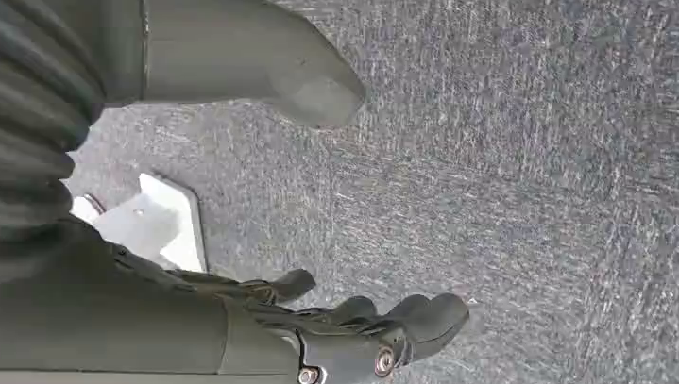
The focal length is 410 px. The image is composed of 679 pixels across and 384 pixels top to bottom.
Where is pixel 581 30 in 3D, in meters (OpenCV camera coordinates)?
(0.311, -0.208, 0.511)

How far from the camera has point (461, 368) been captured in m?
0.821

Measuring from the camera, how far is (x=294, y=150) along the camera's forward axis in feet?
2.982

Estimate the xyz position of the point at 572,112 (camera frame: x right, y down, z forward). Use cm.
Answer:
(32.1, -10.9, 54.6)

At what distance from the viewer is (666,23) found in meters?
0.459

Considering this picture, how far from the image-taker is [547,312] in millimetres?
666

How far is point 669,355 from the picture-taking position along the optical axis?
22.52 inches

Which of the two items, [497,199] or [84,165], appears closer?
[497,199]

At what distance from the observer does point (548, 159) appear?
1.922 feet

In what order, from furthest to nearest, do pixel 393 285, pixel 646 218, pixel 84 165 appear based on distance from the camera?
pixel 84 165, pixel 393 285, pixel 646 218

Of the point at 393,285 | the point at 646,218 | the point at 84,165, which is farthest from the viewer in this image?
the point at 84,165

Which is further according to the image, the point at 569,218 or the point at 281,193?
the point at 281,193

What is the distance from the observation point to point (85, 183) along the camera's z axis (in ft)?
5.647

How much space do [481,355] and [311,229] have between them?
1.477 feet

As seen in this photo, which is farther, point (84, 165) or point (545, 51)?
point (84, 165)

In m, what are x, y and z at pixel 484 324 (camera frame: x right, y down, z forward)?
(0.273, 0.248, 0.750)

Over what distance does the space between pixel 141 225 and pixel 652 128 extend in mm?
1221

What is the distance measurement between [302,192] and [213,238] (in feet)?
1.439

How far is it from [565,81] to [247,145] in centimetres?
70.0

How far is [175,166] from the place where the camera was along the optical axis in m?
1.238

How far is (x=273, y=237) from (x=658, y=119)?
828mm

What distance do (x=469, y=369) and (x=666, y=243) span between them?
44.1 cm

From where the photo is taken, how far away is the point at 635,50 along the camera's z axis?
48.3 centimetres
